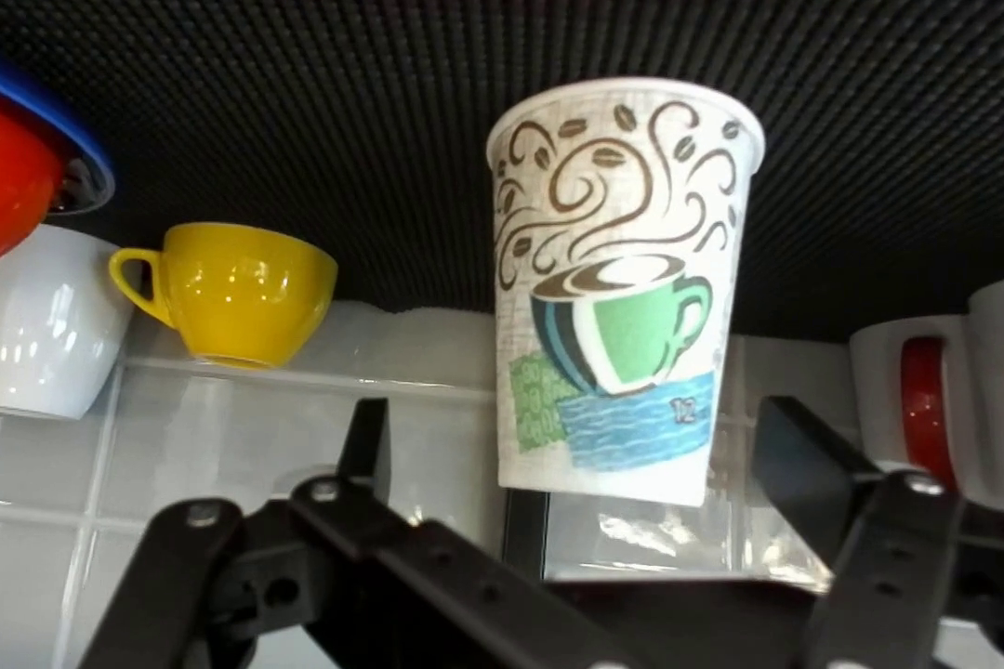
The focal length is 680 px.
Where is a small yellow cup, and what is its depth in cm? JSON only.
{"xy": [242, 277], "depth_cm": 34.4}
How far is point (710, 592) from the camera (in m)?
0.092
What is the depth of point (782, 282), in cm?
33.3
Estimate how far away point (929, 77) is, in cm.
17.2
